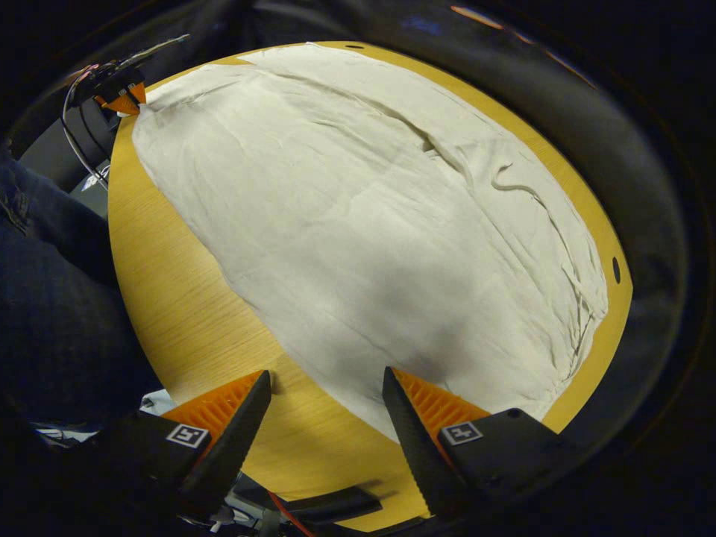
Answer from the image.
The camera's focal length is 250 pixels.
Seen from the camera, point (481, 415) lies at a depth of 81 mm.
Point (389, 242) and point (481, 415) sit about 136 mm from each other.
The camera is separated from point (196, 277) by 143 mm.
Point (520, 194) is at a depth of 214 mm.
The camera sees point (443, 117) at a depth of 232 mm.
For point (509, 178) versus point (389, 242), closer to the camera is point (389, 242).
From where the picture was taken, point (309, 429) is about 128 mm away.
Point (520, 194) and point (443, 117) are 141 mm apart.
